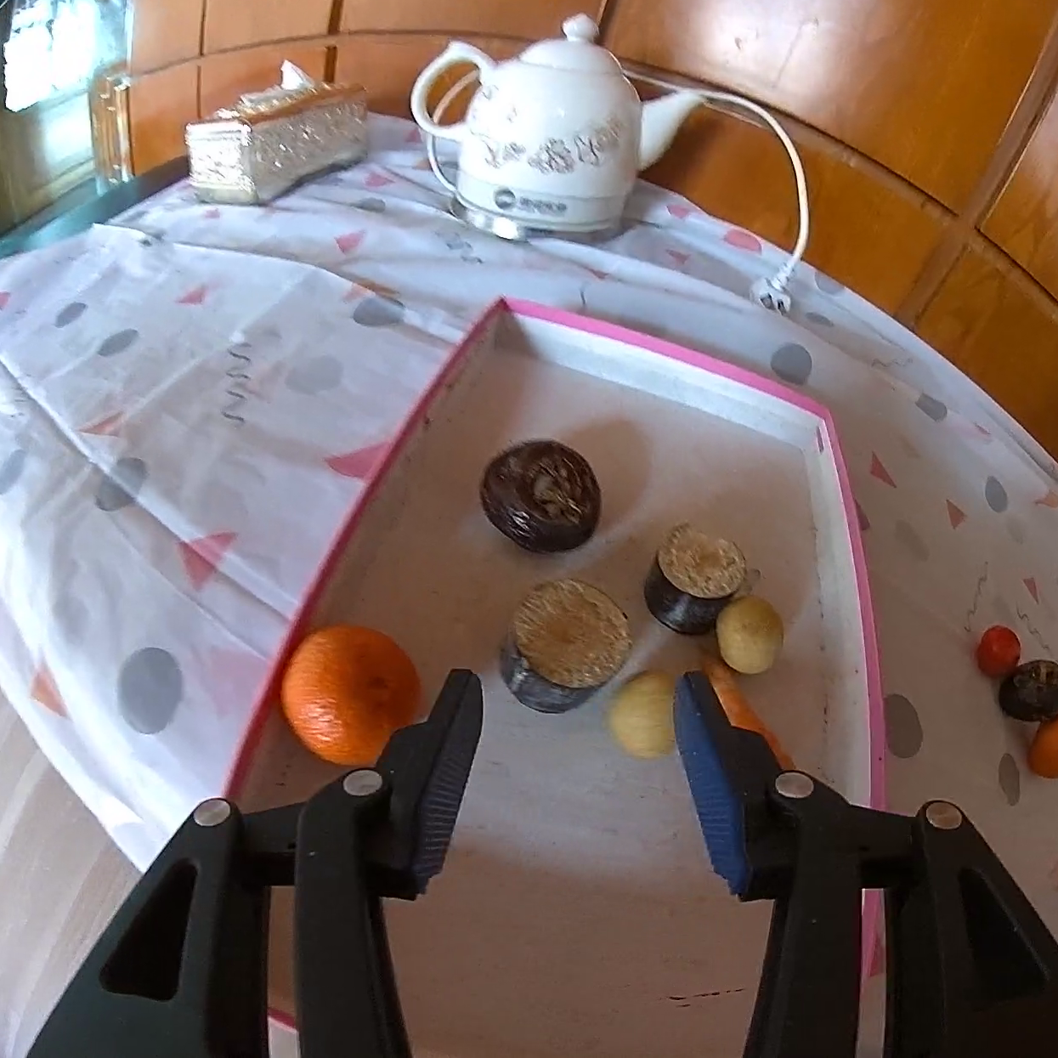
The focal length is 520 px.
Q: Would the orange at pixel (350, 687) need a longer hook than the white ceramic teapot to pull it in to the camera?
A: no
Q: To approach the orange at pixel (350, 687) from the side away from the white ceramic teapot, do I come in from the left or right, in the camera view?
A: left
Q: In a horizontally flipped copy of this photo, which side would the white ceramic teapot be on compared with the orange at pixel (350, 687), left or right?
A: left
